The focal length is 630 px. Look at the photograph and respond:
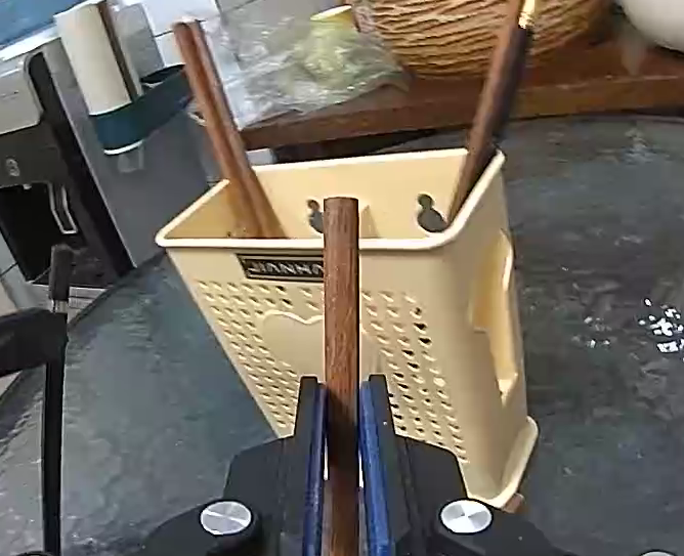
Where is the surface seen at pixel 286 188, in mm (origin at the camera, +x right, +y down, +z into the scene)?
(-28, -44, 309)

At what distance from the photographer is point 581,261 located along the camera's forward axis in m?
0.430

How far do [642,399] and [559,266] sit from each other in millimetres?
145

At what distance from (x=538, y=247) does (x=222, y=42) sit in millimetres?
719

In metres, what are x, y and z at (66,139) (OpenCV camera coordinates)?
(-0.425, -0.207, 0.887)

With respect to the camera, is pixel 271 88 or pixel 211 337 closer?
pixel 211 337

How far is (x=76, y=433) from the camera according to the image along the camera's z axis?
0.436 meters

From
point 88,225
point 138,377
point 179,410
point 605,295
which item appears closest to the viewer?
point 605,295

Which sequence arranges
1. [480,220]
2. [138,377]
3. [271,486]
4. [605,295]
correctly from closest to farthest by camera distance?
[271,486] → [480,220] → [605,295] → [138,377]

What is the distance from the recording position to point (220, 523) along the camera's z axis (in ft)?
0.269

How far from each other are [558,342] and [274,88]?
0.743m

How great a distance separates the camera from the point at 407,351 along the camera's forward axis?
0.239 m

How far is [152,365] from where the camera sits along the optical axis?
1.598ft

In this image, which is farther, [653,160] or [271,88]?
[271,88]

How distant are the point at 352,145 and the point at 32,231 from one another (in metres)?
0.627

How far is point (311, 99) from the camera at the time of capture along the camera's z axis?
0.971m

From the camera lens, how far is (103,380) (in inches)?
19.26

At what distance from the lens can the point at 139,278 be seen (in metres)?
0.632

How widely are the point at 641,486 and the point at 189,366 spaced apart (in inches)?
13.02

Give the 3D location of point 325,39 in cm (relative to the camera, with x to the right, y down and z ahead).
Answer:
(-2.7, -38.4, 96.8)

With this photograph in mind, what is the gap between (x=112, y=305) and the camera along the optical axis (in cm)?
59.8

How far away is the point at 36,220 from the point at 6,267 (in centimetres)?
14.3

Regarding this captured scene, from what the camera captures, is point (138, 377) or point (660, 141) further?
point (660, 141)
